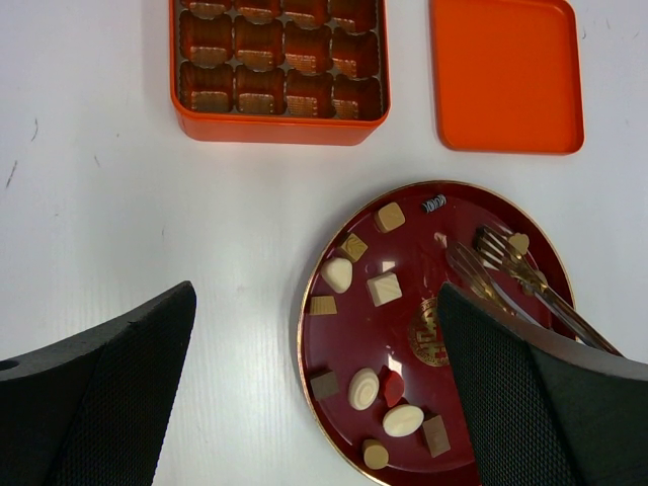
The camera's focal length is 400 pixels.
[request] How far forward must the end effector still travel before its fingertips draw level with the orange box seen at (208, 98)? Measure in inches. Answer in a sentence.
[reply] In the gripper's forward direction, the gap from the tips to the orange box seen at (208, 98) measures 10.0 in.
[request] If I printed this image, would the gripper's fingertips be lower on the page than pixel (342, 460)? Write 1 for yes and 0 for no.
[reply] 0.
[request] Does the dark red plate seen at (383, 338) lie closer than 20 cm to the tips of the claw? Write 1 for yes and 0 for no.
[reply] 0
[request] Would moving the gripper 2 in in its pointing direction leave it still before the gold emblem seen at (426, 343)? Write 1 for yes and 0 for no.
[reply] 1
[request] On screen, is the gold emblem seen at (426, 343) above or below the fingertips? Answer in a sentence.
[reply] The gold emblem seen at (426, 343) appears below the fingertips in the picture.
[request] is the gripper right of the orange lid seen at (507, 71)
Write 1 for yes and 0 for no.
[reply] 0
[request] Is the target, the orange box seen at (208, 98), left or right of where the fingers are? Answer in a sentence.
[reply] Horizontally, the orange box seen at (208, 98) is offset from the gripper to the left.
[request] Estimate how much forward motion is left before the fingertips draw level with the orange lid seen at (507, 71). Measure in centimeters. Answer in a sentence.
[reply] Ignoring sideways offset, the orange lid seen at (507, 71) is ahead of the fingertips along the approach axis by 35.5 cm.
